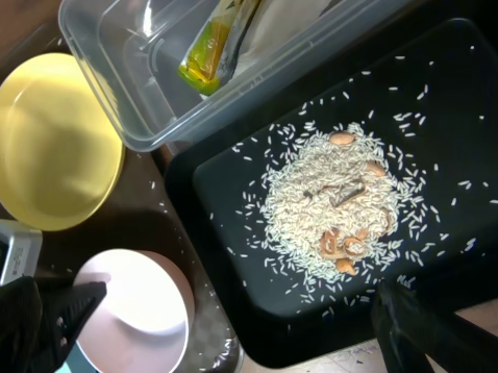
Would the black tray at (466, 278) have to move rightward in the picture to reach its centre?
Answer: No.
Does the yellow plate at (53, 147) fall inside the left half of the frame?
Answer: Yes.
